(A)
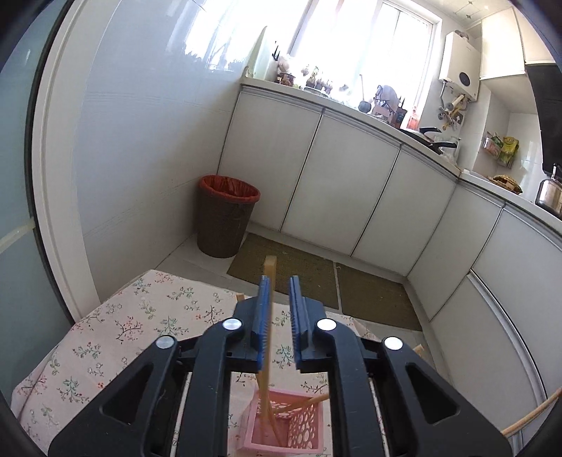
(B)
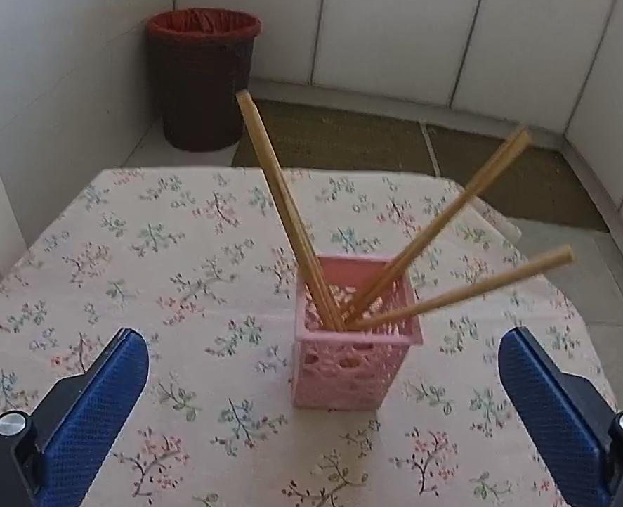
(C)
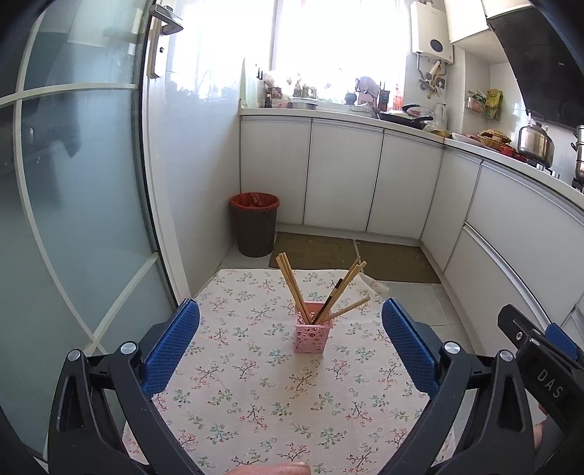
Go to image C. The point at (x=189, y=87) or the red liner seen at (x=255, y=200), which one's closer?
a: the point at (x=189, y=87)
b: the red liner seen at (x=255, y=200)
a
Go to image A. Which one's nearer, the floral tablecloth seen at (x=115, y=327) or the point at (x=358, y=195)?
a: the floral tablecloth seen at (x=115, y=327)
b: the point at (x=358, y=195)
a
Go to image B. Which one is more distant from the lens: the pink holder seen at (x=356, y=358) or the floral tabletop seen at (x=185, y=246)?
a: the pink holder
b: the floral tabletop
b
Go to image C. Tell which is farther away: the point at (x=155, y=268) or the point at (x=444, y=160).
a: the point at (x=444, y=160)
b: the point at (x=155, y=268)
a
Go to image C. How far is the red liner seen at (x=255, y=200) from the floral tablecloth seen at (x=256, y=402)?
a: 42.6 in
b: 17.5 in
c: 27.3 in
a
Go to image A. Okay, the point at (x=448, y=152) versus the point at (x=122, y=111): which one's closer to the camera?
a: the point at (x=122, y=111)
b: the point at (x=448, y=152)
a
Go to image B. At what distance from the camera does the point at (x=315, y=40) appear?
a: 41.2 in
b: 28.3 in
a
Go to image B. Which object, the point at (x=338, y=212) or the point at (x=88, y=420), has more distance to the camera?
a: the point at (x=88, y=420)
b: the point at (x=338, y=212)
b
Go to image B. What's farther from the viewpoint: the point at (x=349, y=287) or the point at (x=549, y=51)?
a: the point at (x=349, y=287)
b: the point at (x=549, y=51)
b
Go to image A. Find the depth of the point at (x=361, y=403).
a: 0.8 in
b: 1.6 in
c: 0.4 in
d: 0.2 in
b
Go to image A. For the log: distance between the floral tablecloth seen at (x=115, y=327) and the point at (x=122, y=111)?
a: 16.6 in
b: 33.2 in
a
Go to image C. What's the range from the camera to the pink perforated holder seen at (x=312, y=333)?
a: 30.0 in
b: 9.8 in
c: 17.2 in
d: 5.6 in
c
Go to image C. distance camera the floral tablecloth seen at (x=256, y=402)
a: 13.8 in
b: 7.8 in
a
